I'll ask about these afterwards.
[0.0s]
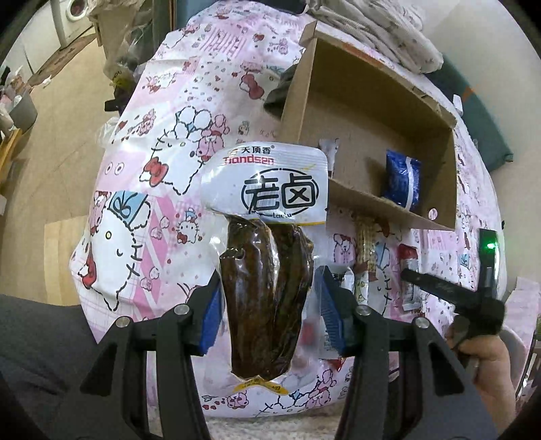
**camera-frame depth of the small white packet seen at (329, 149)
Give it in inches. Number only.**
10.7

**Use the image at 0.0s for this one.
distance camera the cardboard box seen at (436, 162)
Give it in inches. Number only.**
10.9

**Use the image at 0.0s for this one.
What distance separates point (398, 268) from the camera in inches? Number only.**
11.0

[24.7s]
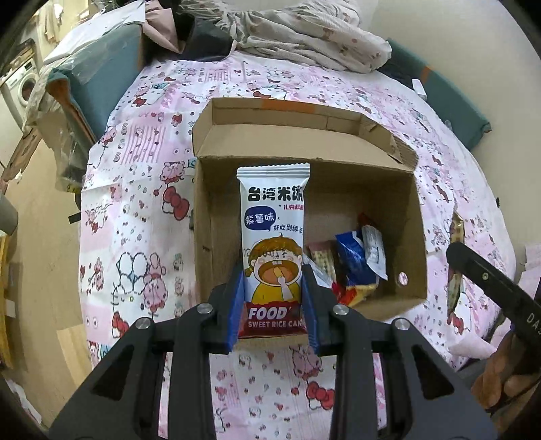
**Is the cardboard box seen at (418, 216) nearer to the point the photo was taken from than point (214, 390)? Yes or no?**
no

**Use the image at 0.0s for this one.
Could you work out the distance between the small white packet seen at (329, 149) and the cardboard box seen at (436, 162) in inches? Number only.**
8.4

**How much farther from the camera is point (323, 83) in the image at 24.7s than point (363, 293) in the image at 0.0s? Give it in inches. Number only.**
14.9

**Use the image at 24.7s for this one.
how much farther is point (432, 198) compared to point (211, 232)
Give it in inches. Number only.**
5.1

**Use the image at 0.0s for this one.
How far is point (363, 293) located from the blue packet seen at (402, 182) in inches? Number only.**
7.0

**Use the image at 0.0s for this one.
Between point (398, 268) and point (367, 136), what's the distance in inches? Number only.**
8.7

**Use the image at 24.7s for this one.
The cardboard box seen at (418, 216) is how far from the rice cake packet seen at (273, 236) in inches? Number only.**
9.3

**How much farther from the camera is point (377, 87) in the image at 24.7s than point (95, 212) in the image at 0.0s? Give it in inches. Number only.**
20.9

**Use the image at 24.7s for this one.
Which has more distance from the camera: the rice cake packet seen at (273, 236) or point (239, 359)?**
point (239, 359)

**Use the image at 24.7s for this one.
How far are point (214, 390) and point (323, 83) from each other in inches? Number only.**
32.8

